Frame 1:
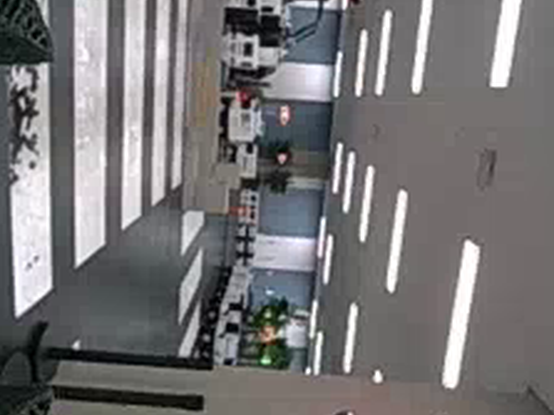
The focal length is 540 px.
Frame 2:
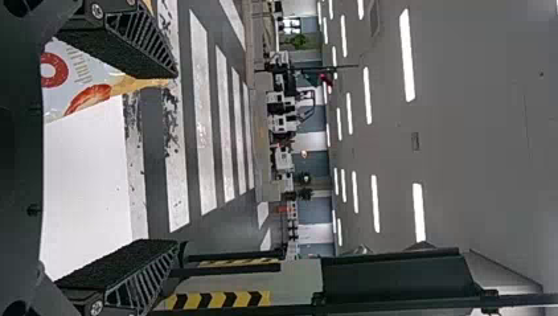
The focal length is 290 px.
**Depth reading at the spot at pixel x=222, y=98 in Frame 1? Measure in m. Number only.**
9.07

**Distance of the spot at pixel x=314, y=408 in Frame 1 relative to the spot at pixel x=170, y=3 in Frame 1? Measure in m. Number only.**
3.99

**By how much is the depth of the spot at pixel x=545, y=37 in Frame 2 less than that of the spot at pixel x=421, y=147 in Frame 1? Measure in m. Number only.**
4.16

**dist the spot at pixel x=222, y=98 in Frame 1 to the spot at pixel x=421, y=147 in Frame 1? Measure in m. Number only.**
4.16

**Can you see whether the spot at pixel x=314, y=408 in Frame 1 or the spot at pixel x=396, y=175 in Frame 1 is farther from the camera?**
spot at pixel x=396, y=175 in Frame 1

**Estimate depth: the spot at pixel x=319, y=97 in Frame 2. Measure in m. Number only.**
10.65

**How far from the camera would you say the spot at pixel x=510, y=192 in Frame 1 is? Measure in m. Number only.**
3.66

